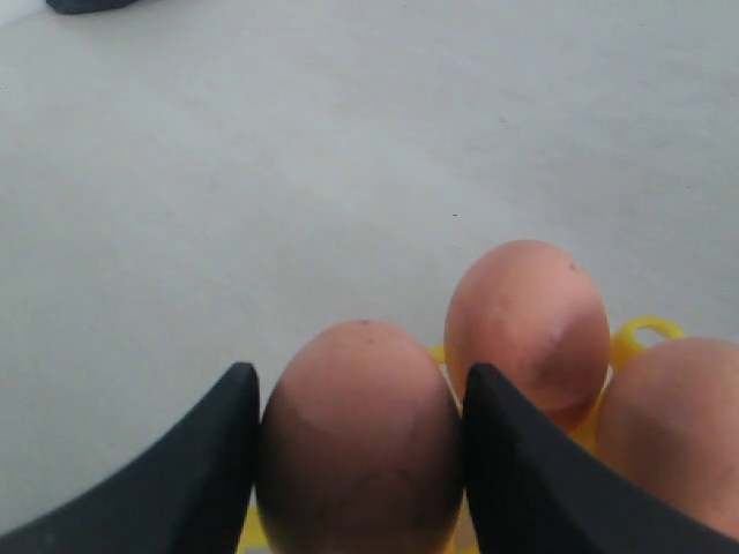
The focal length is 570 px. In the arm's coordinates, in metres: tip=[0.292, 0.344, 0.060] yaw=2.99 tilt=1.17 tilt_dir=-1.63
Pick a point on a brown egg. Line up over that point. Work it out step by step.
Brown egg: at (358, 451)
Going straight down, the gripper lands at: (365, 404)
Error right in the picture ≈ 0.003 m
Error up in the picture ≈ -0.019 m
Picture right, in the arm's axes = (cos(yaw), sin(yaw)) = (cos(2.99), sin(2.99)) = (-0.989, 0.151)
Picture up, in the arm's axes = (-sin(yaw), cos(yaw)) = (-0.151, -0.989)
Move = error right × picture right + error up × picture up = 0.003 × (-0.989, 0.151) + (-0.019) × (-0.151, -0.989) = (0.000, 0.019) m
Goal = tip + move = (0.292, 0.344) + (0.000, 0.019) = (0.292, 0.363) m
Length of the move = √(0.000² + 0.019²) = 0.019 m
Lined up to begin with (within 0.02 m)? 0.019 < 0.02, so yes
